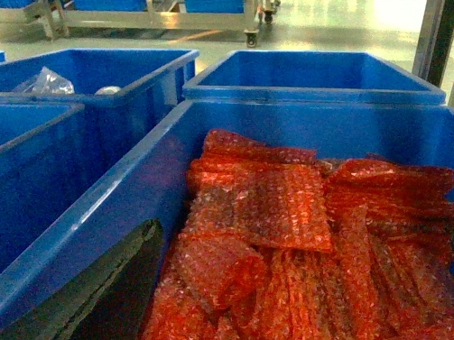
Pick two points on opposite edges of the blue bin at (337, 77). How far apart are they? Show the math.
Actual size ≈ 35.6 cm
Edges: (200, 74), (420, 79)
Size in pixels = √((420 - 200)² + (79 - 74)²) = 220 px
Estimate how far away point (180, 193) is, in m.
0.391
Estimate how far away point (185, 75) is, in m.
0.806
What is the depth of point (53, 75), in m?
0.740
